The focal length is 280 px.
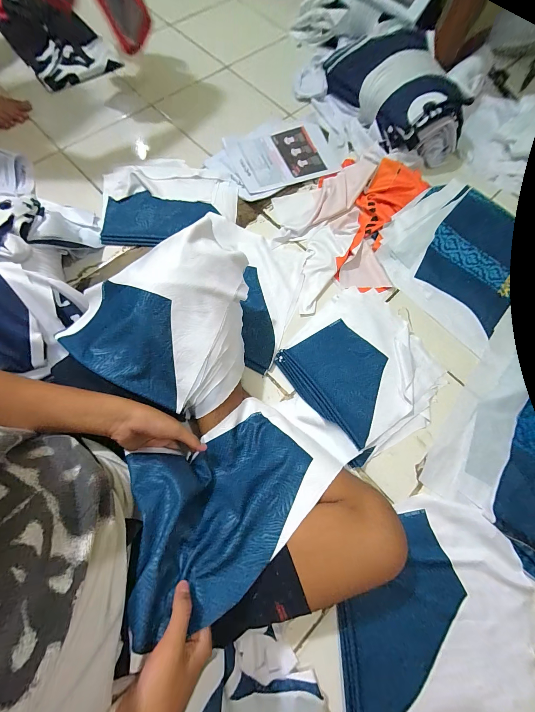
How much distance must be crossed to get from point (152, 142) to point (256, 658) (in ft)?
4.382

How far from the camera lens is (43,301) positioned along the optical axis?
0.490 meters

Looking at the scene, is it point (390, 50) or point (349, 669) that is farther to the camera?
point (390, 50)

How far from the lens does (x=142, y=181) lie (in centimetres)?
72.9

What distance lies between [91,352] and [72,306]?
18.6 cm

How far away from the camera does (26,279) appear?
47.9 centimetres

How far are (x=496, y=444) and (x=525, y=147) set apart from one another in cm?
88.1

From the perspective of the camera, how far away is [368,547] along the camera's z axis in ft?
1.194

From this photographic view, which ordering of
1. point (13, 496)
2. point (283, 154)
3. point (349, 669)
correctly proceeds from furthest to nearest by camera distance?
point (283, 154), point (349, 669), point (13, 496)

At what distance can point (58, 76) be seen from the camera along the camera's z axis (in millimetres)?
922

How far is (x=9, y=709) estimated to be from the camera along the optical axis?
0.564 ft

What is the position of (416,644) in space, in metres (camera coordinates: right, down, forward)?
(0.248, 0.482, 0.463)

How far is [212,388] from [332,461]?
23.2 centimetres

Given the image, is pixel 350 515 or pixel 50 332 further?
pixel 50 332

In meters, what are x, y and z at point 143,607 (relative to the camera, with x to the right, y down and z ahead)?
(-0.130, 0.265, 0.291)

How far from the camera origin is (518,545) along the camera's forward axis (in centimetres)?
50.6

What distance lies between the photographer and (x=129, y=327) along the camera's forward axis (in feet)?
1.379

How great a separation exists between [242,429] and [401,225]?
26.02 inches

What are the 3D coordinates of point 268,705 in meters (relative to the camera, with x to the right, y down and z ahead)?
(0.002, 0.532, 0.421)

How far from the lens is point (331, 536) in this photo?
37.2 cm

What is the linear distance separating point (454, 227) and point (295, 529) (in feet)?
2.644

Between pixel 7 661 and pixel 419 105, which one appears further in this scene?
pixel 419 105

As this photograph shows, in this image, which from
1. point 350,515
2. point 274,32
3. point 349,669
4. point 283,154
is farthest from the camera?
point 274,32
